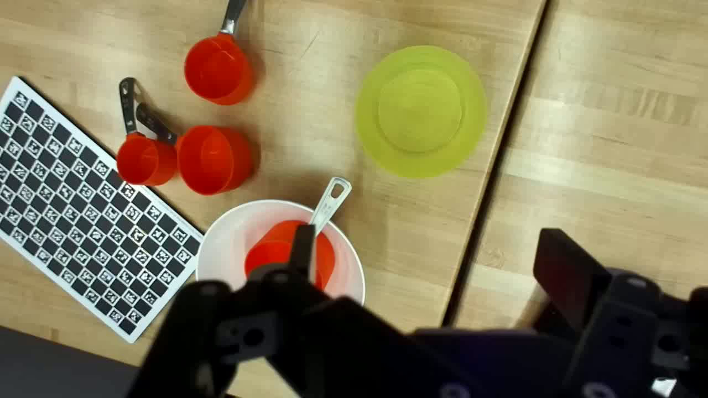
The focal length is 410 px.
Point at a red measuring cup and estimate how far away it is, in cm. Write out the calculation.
Position in the image: (217, 67)
Edge pixels: (186, 57), (242, 51)
Size in the image = √((242 - 186)² + (57 - 51)²) = 56 px
Real size ≈ 5.5 cm
Distance = focal length × real size / size in the image = 410 × 5.5 / 56 = 40.3 cm
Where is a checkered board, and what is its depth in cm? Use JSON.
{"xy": [87, 224], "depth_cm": 51.2}
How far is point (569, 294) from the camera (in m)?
0.137
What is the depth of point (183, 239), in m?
0.496
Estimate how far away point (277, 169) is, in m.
0.457
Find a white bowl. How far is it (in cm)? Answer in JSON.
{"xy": [234, 232], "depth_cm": 43.8}
